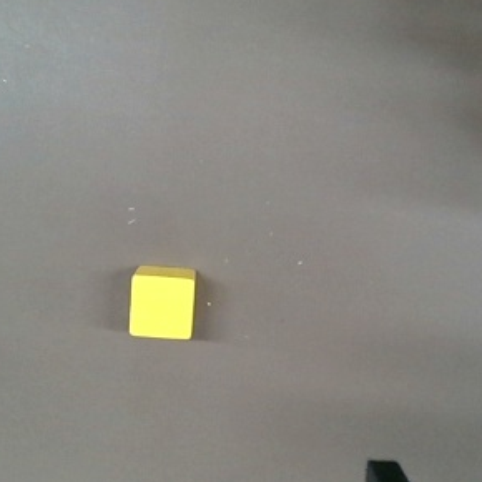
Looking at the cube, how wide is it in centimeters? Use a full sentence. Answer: A gripper closing on the cube needs an opening of about 5.0 centimeters.
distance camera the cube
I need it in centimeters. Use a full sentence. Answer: Measured from the camera, the cube is 50.7 centimeters away.
